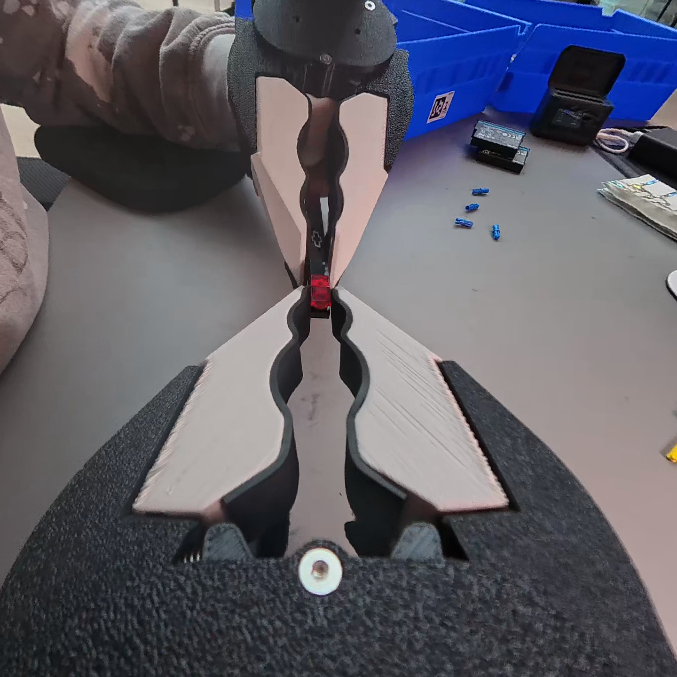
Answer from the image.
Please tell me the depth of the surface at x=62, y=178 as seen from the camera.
about 315mm
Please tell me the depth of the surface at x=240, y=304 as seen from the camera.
about 243mm
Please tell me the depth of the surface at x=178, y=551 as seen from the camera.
about 58mm
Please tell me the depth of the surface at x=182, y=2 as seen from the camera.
about 3354mm
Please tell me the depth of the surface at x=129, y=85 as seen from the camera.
about 284mm
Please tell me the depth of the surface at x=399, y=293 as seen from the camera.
about 271mm
